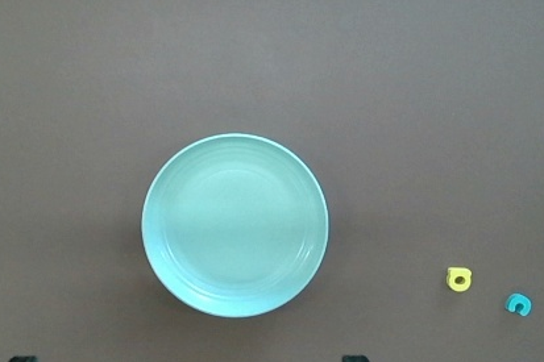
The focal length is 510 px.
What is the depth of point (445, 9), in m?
0.539
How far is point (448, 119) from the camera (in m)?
0.551
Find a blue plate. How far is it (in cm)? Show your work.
Pixel: (236, 213)
Opposite edges: (142, 225), (327, 225)
Apparent size = 327 - 142 = 185 px
True size: about 19.6 cm
Distance from the camera = focal length * true size / apparent size = 510 * 19.6 / 185 = 54.0 cm
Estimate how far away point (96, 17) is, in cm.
54.4
